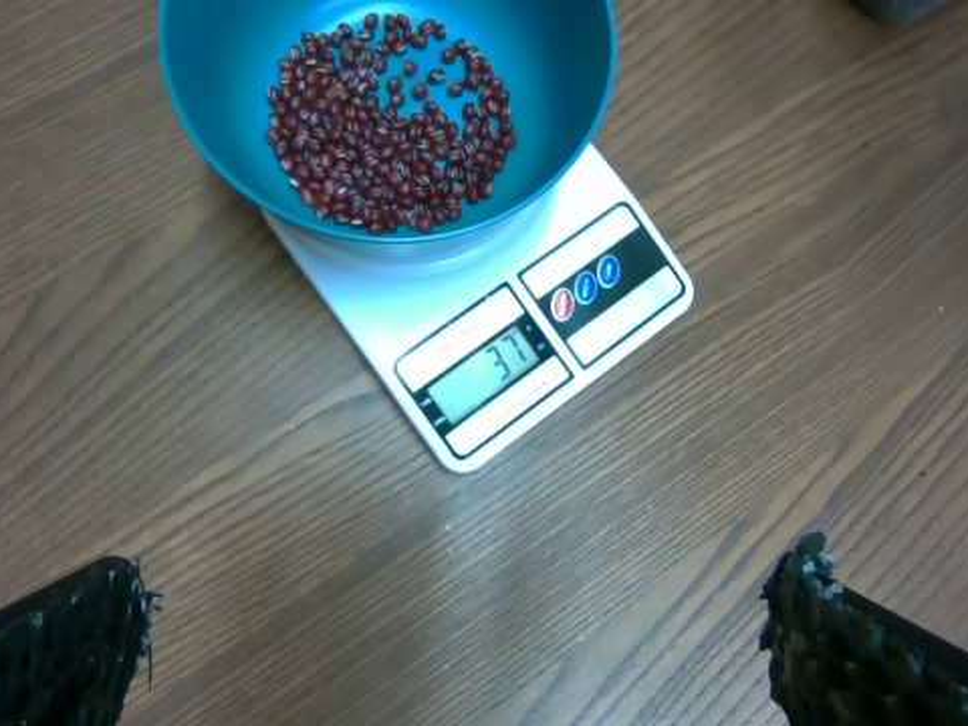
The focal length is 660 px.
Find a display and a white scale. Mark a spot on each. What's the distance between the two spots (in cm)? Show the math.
Display: at (495, 366), depth ~ 30.5 cm
White scale: at (491, 315), depth ~ 30.6 cm
Offset in the image plane ~ 2.4 cm
Depth offset = 30.6 - 30.5 = 0.1 cm
Distance = sqrt(offset in the image plane**2 + depth offset**2) = sqrt(2.4**2 + 0.1**2) = 2.4 cm
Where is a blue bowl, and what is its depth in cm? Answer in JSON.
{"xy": [549, 39], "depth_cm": 28.2}
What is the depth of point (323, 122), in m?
0.29
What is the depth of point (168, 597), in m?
0.29
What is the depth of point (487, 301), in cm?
30.6
